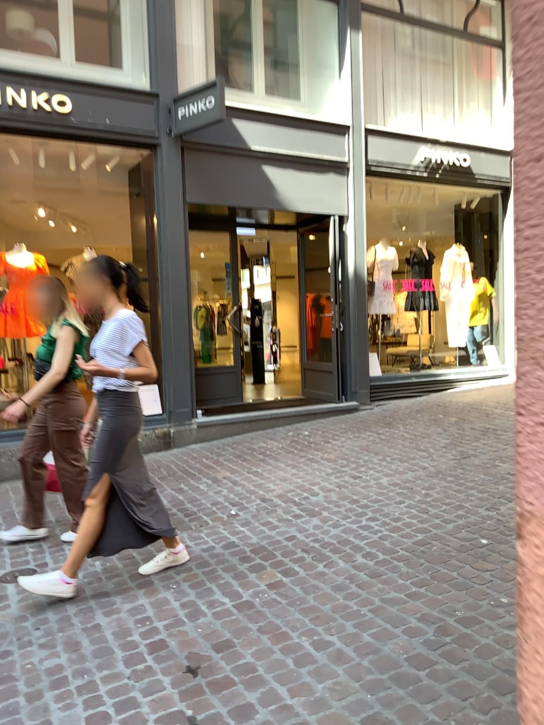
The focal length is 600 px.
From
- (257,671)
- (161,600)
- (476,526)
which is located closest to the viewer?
(257,671)

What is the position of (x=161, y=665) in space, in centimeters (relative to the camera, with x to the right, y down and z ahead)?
(-42, 116, 230)

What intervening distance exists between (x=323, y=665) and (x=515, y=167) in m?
2.06

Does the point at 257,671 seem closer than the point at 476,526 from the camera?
Yes

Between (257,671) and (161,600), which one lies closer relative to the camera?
(257,671)

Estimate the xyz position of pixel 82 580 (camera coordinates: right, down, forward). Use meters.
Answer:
(-0.99, 1.14, 3.13)

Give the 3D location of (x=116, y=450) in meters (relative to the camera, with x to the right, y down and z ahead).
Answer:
(-0.78, 0.45, 2.99)

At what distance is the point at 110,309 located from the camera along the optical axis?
9.94 ft

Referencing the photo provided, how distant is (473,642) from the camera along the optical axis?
7.36 feet

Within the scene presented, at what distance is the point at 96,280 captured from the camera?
3008mm

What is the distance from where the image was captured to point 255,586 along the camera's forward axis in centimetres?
290

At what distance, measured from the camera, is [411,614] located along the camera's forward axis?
2.49 m

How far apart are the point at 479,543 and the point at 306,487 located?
1.57 m

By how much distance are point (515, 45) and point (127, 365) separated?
2.57 m

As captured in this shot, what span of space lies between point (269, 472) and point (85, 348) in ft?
6.58

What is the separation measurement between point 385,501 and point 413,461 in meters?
0.99

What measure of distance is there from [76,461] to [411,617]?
7.33ft

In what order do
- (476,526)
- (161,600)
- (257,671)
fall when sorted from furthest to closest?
(476,526) > (161,600) > (257,671)

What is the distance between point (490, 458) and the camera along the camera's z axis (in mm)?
4648

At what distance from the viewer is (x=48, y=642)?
8.44 feet

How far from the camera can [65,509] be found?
3.93 meters

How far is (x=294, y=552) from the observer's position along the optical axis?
128 inches
